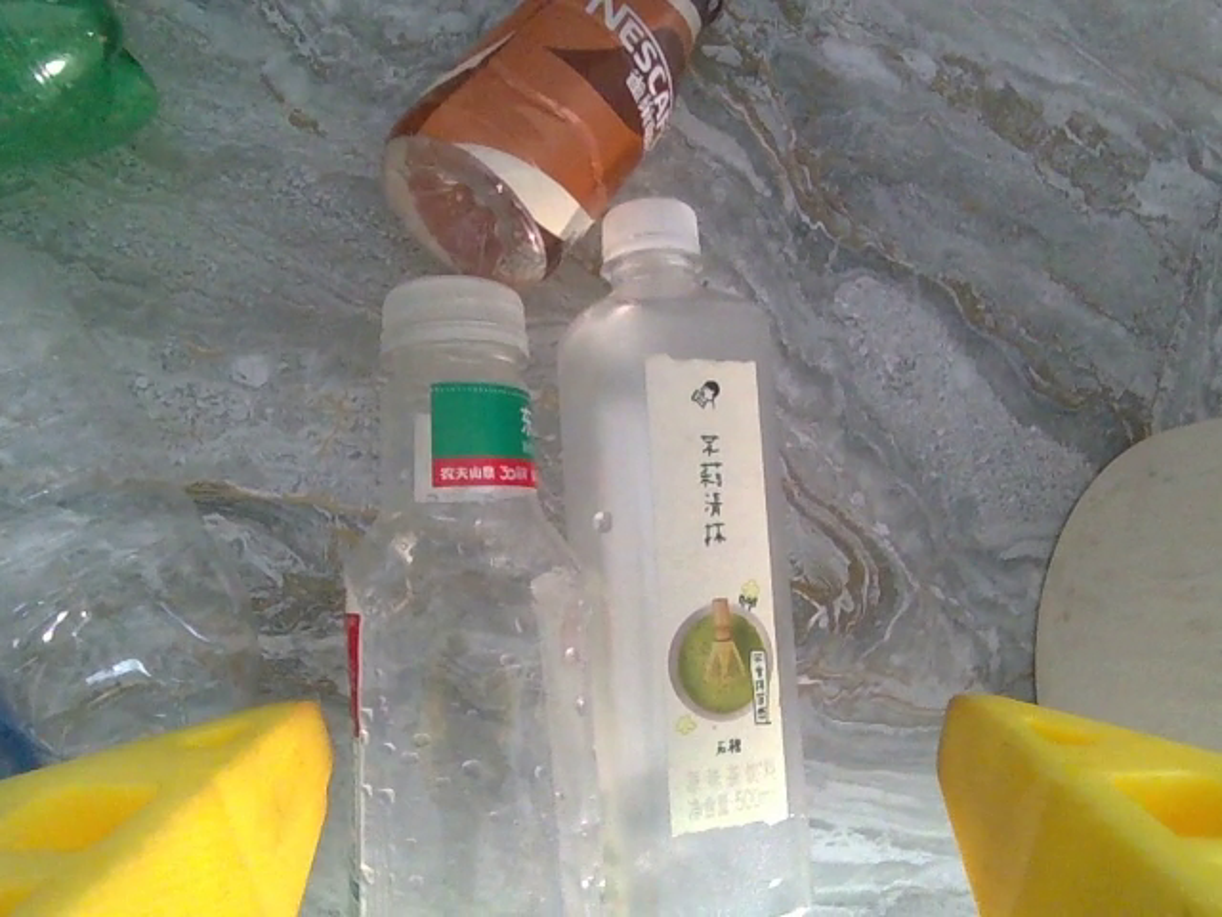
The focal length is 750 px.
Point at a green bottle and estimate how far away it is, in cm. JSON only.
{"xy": [79, 94], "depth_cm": 19.3}
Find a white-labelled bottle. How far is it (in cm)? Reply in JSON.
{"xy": [468, 593], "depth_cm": 17.7}
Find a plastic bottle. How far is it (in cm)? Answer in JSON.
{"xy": [669, 402], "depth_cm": 20.1}
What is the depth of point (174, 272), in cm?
22.2
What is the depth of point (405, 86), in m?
0.249
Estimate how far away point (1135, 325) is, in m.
0.336
